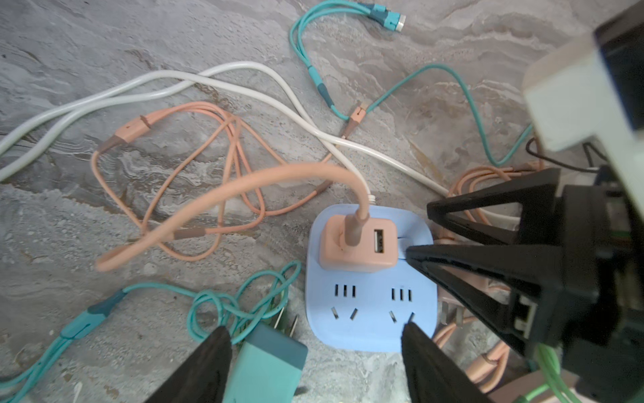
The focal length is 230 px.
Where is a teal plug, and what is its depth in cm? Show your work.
Position in the image: (267, 371)
Endpoints: (239, 353), (301, 372)
Apparent size = √((301 - 239)² + (372 - 353)²) = 65 px
Actual size ≈ 4.2 cm
Depth = focal length · actual size / apparent size = 230 · 4.2 / 65 = 14.9 cm
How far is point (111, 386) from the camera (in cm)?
16.5
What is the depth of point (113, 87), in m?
0.211
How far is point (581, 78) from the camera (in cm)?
7.1
